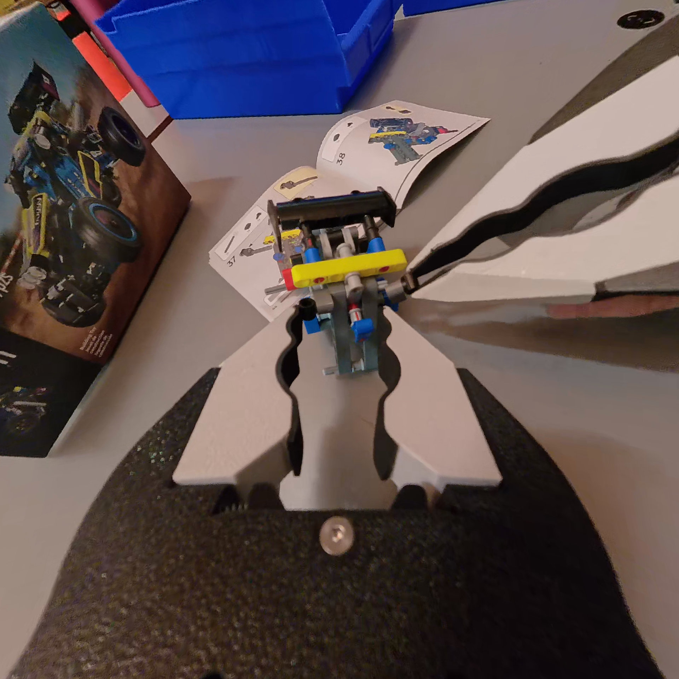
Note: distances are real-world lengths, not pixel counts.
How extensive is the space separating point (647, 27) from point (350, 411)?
437 mm

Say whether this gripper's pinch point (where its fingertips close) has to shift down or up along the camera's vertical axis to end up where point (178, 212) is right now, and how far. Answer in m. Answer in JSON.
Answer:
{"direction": "up", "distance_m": 0.110}

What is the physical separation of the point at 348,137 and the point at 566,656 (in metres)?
0.305

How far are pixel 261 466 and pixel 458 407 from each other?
54mm

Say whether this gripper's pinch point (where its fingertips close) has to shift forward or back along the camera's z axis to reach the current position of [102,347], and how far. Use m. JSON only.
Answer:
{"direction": "forward", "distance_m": 0.065}

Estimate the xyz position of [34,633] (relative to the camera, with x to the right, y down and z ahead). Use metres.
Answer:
(-0.162, 0.156, 0.151)

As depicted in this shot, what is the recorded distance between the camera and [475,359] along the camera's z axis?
164 millimetres

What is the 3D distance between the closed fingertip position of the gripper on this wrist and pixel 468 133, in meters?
0.213

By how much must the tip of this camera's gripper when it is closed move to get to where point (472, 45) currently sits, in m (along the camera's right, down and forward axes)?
(0.147, -0.310, 0.162)

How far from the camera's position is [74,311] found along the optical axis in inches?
7.82

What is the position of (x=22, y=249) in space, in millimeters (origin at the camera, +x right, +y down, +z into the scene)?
(-191, -54, 171)

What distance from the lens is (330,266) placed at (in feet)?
0.426

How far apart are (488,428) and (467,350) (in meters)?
0.102

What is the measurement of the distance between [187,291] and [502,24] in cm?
44.9

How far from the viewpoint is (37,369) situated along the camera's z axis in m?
0.183

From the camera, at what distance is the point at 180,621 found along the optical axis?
41 millimetres

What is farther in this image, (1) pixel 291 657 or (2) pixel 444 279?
(2) pixel 444 279

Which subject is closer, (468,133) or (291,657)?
(291,657)

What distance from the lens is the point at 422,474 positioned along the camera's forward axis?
0.065 m

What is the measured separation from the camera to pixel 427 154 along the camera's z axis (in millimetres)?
223

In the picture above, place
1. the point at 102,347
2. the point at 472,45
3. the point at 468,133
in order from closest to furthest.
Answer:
the point at 102,347 < the point at 468,133 < the point at 472,45

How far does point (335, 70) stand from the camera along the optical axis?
274 mm

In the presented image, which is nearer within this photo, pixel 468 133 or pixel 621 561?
pixel 621 561

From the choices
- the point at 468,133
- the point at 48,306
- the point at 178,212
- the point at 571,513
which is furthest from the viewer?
the point at 178,212

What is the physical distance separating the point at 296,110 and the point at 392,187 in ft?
0.640

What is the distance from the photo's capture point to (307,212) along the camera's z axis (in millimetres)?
140

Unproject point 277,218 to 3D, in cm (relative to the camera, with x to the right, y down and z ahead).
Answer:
(-3.1, -6.1, 14.3)
